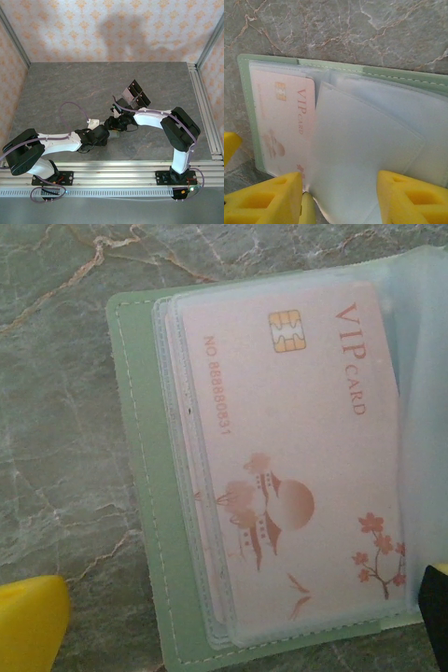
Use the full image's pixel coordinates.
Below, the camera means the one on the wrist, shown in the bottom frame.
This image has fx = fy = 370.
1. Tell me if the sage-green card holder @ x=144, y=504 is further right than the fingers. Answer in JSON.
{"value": false}
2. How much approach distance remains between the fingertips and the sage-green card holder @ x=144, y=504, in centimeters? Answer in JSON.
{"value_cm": 1.6}
